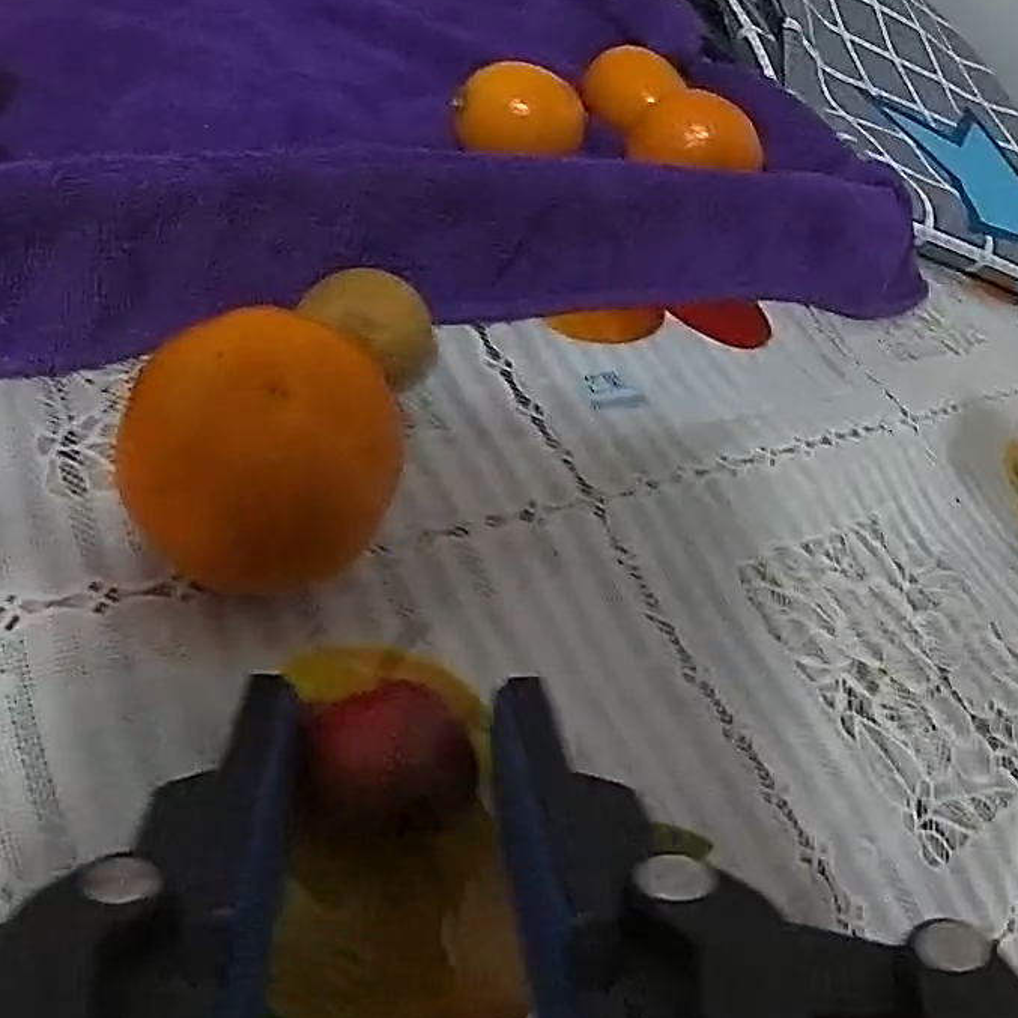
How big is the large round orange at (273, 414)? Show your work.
True span ≈ 4.1 cm
Edges: (201, 584), (314, 321)
Apparent span = sqrt((314 - 201)^2 + (584 - 321)^2) = 286 px
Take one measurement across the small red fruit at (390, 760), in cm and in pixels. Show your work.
True span ≈ 2.0 cm
Edges: (390, 680), (390, 835)
Apparent span = 835 - 680 = 155 px
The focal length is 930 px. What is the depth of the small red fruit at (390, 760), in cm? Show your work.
Distance = focal length * true span / apparent span = 930 * 2.0 / 155 = 12.0 cm
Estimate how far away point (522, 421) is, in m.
0.190
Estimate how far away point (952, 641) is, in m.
0.184
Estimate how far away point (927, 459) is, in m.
0.230
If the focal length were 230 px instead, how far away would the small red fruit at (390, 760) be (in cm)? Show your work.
Distance = focal length * true span / apparent span = 230 * 2.0 / 155 = 3.0 cm
